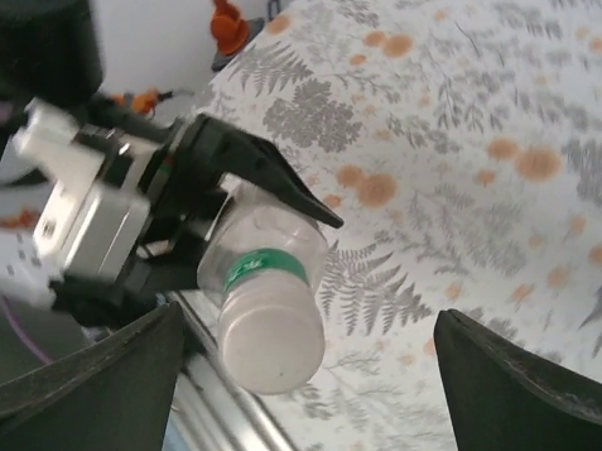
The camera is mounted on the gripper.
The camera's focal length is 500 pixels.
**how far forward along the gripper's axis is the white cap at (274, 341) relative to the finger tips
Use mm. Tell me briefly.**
11 mm.

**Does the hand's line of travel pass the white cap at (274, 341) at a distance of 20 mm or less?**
no

